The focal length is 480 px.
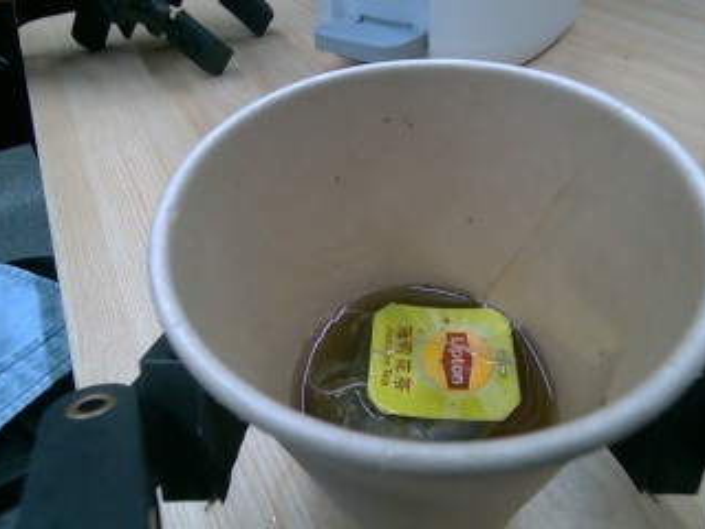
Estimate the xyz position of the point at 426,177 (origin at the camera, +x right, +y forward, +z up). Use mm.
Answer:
(17, 106, 19)

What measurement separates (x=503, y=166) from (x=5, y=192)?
170.7 centimetres

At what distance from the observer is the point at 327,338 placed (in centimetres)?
12.5

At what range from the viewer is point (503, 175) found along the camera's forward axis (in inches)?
3.79

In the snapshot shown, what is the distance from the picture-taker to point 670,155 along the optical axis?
0.067m

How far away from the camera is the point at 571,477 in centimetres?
12.7

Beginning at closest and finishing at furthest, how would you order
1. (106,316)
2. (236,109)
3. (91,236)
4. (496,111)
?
(496,111), (106,316), (91,236), (236,109)

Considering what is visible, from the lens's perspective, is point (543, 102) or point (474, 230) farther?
point (474, 230)

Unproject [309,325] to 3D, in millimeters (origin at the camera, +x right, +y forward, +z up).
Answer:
(-11, 123, -15)

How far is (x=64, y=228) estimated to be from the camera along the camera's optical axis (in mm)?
225

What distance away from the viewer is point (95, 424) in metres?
0.062

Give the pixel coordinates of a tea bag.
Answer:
(441, 360)

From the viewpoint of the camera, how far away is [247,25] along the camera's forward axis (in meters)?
0.384

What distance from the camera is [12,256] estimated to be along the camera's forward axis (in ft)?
4.030

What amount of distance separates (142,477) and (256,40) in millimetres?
386

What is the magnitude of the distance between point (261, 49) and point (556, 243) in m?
0.335

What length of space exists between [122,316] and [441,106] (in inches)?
5.77

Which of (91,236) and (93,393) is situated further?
(91,236)
